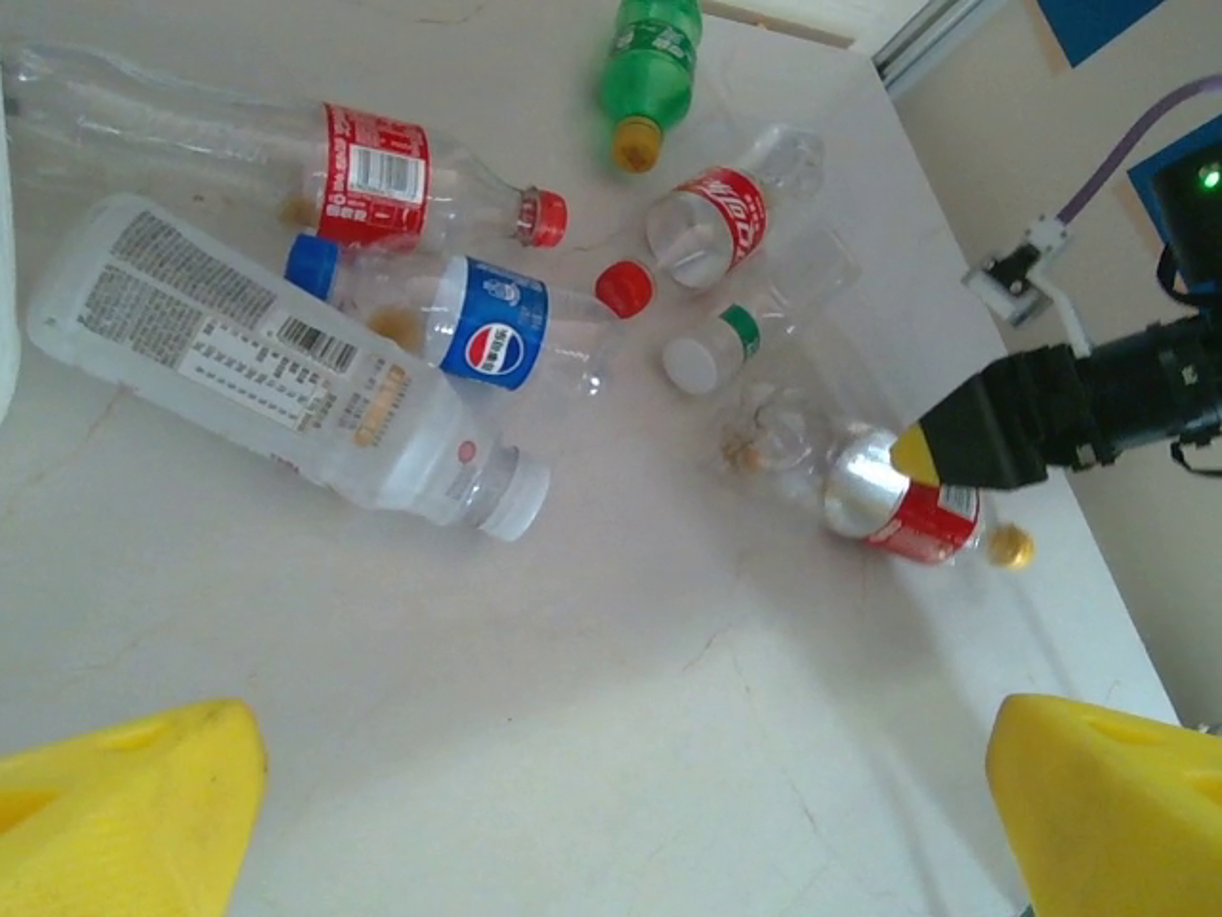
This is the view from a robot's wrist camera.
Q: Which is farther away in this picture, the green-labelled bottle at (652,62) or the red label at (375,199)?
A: green-labelled bottle
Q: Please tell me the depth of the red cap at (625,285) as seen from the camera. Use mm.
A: 416
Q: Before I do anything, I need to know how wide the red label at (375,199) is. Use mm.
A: 44
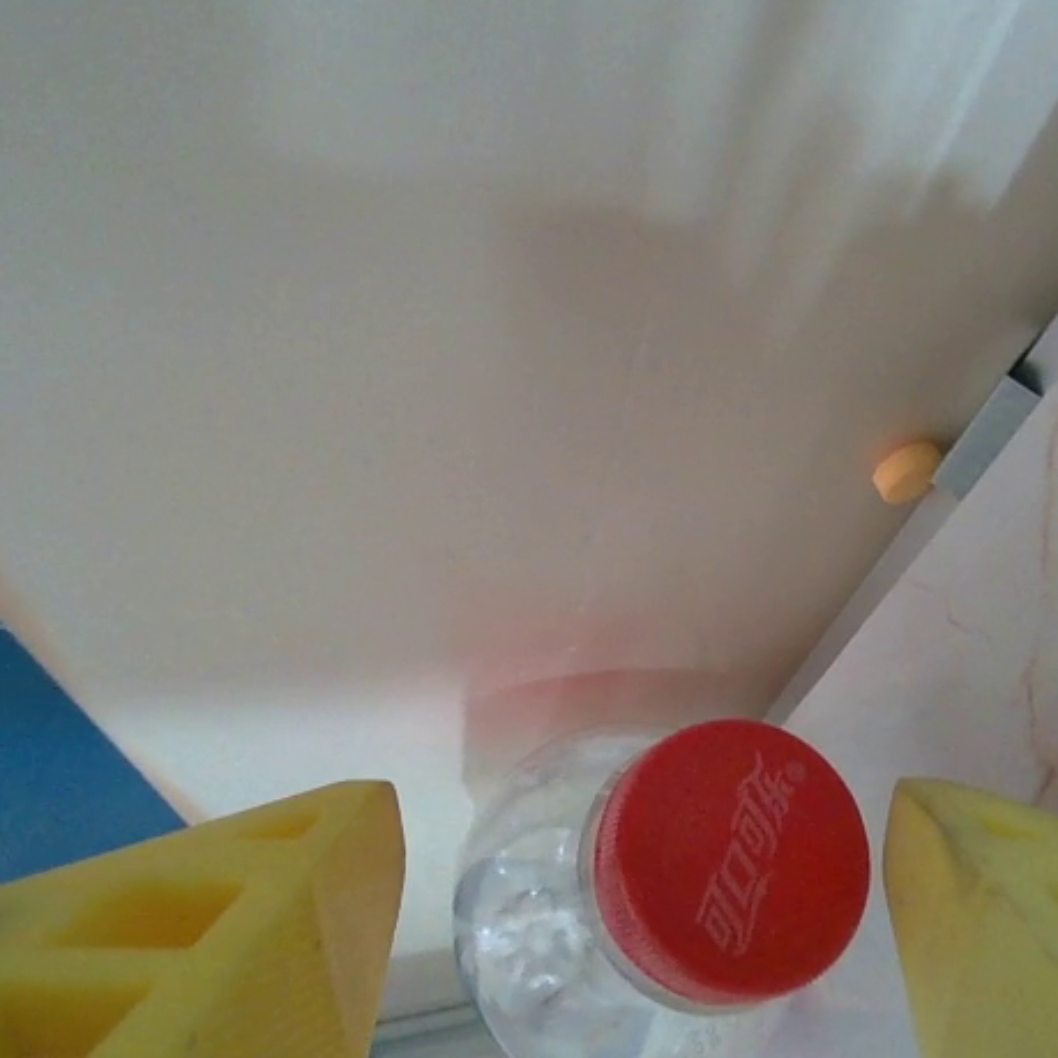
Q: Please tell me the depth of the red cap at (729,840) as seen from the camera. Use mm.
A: 90
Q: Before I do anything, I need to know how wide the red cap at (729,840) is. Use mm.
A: 28
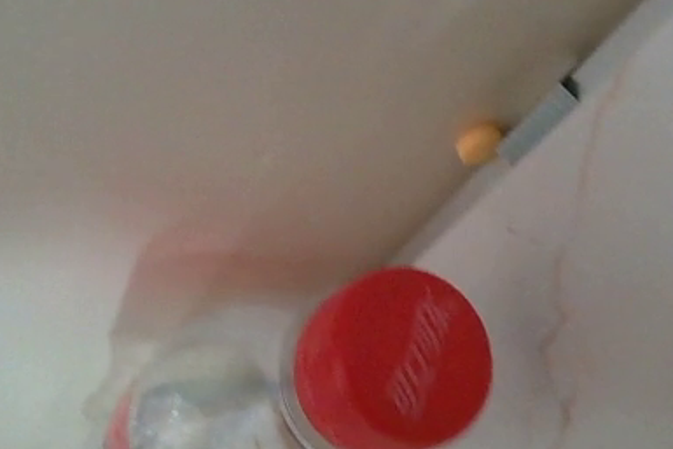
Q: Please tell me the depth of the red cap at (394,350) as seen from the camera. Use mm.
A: 100
